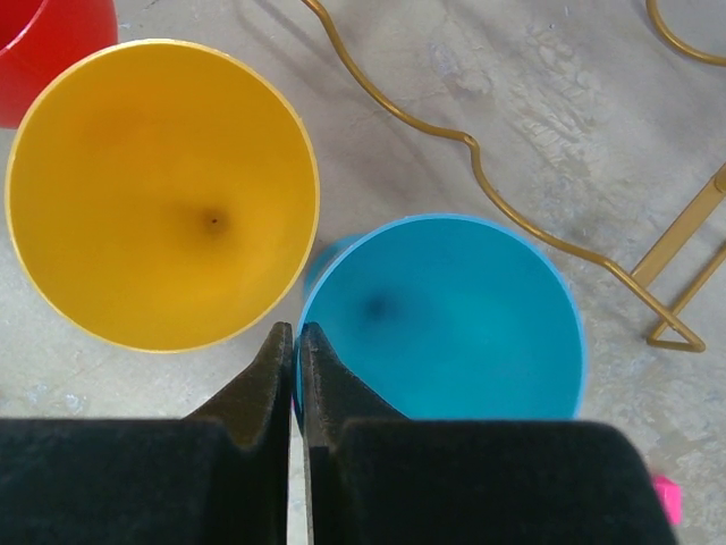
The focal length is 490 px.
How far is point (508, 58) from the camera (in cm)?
29.6
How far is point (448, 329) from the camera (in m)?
0.17
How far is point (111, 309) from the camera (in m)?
0.14
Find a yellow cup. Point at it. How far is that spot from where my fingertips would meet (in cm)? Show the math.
Where the fingertips would meet: pixel (296, 330), depth ≈ 15.0 cm
Yellow cup: pixel (163, 178), depth ≈ 20.1 cm
Ahead = object depth − fingertip depth = 20.1 − 15.0 = 5.1 cm
Right of the fingertips ≈ -5.5 cm
Down from the fingertips ≈ -5.7 cm
Straight-line distance = √(ahead² + right² + down²) = √(5.1² + (-5.5)² + (-5.7)²) = 9.4 cm
